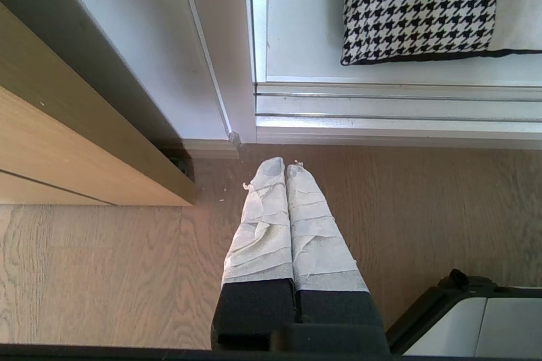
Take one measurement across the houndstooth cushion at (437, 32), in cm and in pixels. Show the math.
Physical span ≈ 24.0 cm
Edge pixels: (345, 32), (492, 32)
Span in the image = 492 - 345 = 147 px
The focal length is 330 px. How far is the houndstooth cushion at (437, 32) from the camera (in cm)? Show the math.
Depth = focal length · physical span / span in the image = 330 · 24.0 / 147 = 53.9 cm
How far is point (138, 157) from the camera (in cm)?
36.4
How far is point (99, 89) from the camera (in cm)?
42.6
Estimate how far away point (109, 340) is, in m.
0.634
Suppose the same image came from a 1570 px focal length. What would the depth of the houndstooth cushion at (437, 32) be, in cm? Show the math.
Depth = focal length · physical span / span in the image = 1570 · 24.0 / 147 = 256.3 cm
